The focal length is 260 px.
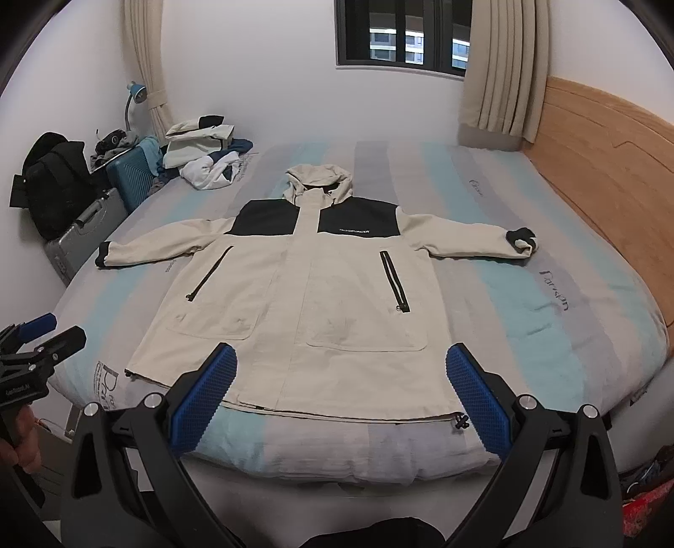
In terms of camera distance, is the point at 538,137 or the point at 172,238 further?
the point at 538,137

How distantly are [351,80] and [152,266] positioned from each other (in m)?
1.153

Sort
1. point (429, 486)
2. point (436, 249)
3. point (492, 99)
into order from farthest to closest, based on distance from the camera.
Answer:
point (492, 99) → point (436, 249) → point (429, 486)

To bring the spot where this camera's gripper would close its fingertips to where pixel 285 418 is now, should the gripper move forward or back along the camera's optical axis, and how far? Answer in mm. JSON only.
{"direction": "forward", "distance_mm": 187}

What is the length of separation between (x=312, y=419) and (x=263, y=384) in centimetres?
9.3

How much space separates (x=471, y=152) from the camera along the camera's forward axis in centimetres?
110.5

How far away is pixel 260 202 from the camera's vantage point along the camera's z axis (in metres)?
0.747

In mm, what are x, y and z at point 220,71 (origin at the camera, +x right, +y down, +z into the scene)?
(-627, -1032, 914)

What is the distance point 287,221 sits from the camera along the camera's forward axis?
2.263ft

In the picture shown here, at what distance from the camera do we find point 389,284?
514 millimetres

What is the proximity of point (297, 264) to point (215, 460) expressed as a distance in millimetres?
419

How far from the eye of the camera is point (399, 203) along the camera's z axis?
79.8cm

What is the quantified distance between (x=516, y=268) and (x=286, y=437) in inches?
23.61

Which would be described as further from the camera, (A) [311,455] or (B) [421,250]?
(B) [421,250]

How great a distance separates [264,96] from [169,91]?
594mm

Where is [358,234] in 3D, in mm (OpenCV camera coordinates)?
(40, -99, 649)

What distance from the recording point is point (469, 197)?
83.2cm

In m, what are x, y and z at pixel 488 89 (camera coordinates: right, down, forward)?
(0.692, -0.872, 0.850)

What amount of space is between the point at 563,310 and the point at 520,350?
0.181 metres

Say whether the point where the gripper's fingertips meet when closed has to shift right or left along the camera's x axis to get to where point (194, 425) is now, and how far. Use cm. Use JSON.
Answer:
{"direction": "left", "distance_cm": 5.1}

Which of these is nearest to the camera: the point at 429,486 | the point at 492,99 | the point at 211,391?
the point at 211,391

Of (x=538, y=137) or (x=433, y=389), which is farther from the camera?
(x=538, y=137)

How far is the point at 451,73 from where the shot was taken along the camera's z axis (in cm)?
95.9

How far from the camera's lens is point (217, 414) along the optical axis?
31.4 centimetres

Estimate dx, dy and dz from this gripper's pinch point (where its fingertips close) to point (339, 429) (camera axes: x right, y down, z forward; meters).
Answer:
(-0.006, 0.175, 0.178)

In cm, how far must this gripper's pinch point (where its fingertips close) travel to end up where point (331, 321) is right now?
31.0

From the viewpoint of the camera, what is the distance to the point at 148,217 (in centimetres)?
80.5
